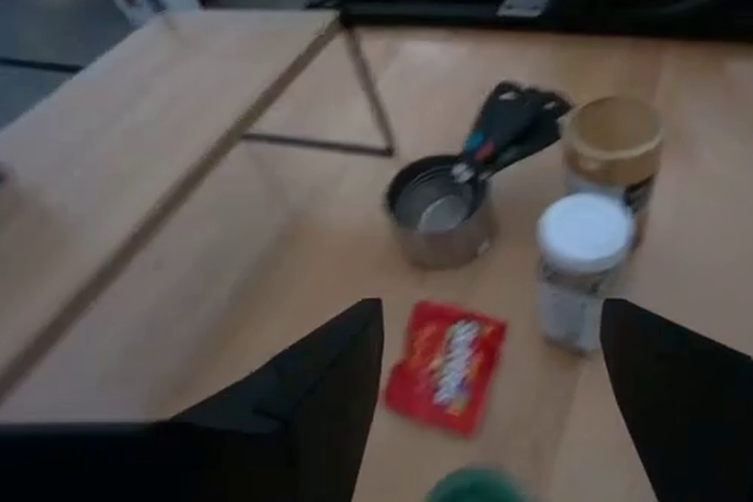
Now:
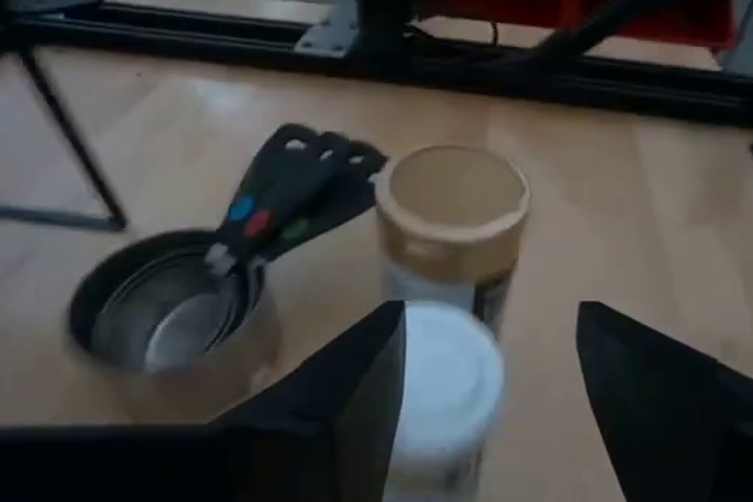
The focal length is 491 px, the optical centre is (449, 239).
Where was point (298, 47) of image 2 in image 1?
[502, 10]
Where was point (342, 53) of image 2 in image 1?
[538, 12]
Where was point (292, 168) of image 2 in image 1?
[506, 112]
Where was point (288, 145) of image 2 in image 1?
[502, 97]
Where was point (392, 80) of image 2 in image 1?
[579, 31]
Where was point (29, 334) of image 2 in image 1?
[353, 216]
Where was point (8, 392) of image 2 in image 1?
[349, 246]
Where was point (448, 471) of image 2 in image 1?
[592, 281]
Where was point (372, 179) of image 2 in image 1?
[559, 120]
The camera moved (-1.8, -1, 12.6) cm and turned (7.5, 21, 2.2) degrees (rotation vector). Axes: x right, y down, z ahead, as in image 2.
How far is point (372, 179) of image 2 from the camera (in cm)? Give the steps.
Same point in image 1: (559, 120)
Lens distortion: small
Corrected for the turn = (559, 120) rotated by (-7.5, -21, -2.2) degrees = (373, 187)
Disparity in y = 187 - 179 = 8 px, too small to triangulate
Depth ≈ 25.7 cm
